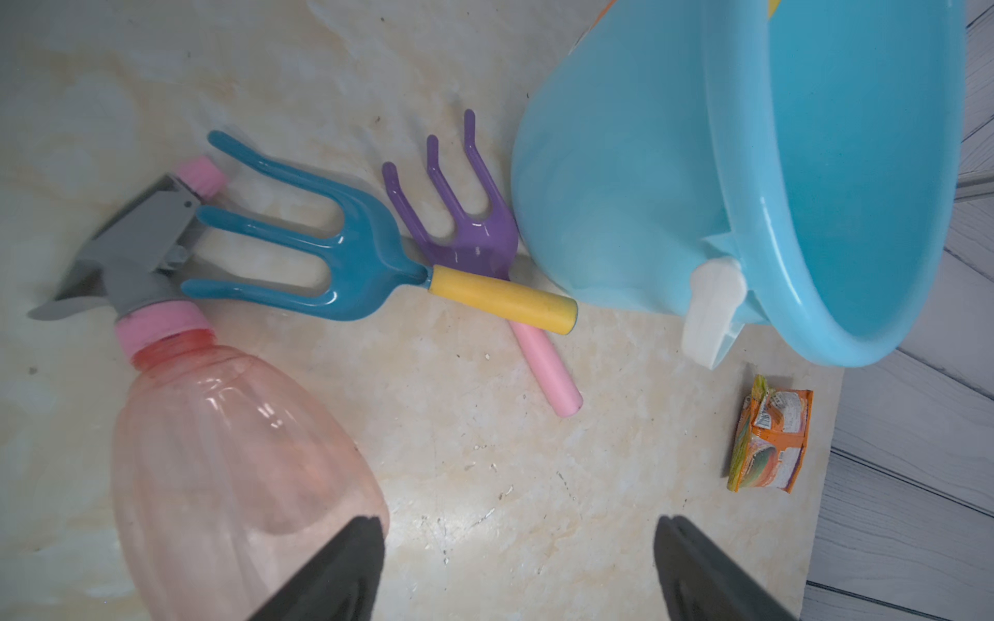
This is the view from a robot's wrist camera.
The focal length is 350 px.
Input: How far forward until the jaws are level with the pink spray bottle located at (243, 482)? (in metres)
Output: 0.030 metres
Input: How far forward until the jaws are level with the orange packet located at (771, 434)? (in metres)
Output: 0.247 metres
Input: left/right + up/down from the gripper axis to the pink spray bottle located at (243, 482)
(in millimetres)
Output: Left: 100 millimetres; down: 20 millimetres
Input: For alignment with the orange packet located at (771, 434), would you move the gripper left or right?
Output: Right
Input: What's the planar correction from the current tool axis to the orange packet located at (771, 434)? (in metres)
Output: Right: 0.309 metres; down: 0.200 metres
